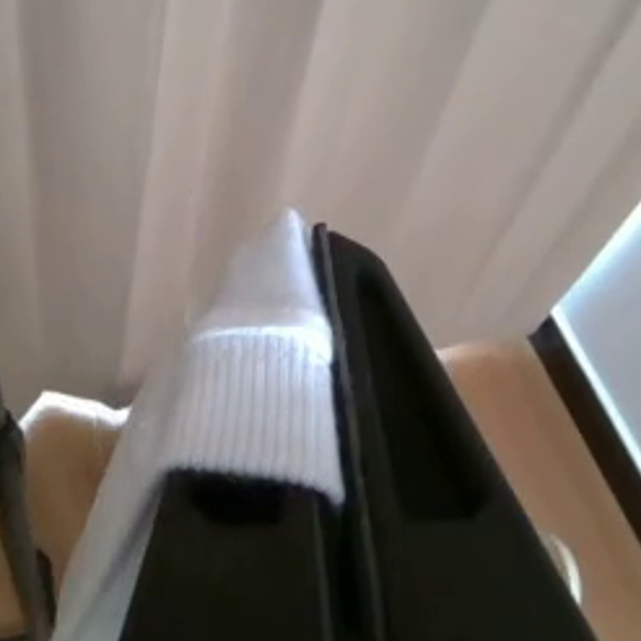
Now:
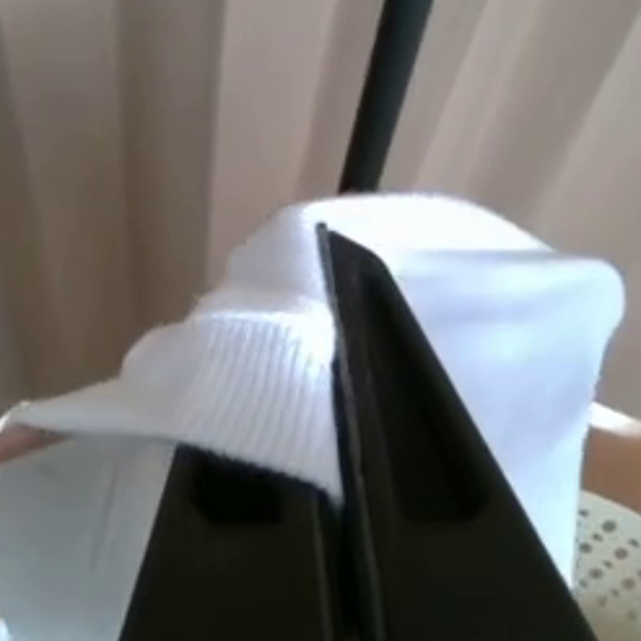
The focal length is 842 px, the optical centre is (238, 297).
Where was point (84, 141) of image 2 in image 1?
out of view
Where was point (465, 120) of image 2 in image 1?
[190, 93]
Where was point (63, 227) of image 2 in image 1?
out of view
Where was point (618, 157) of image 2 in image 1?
[356, 106]
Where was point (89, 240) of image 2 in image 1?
out of view
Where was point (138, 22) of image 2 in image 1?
out of view
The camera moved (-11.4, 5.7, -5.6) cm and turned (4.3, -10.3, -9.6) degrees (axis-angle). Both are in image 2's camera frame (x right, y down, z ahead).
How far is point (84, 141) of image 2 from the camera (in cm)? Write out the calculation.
Match in image 1: out of view, so can't triangulate
Depth ≈ 92.1 cm
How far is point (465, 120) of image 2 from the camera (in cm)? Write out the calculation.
Match in image 1: (190, 93)
Lens distortion: small
Corrected for the turn = (190, 93) rotated by (-4.3, 10.3, 9.6) degrees = (370, 165)
Parallax in x = 370 - 465 = -95 px
Pixels from centre = 370 - 238 = 132 px
Depth = (focal length × move right - pixels from centre × move ahead) / parallax = (842 × (-11.4) - 132 × (-5.6)) / (-95) = (-9598.8 - (-739.2)) / (-95) = -8859.6 / (-95) = 93.3 cm
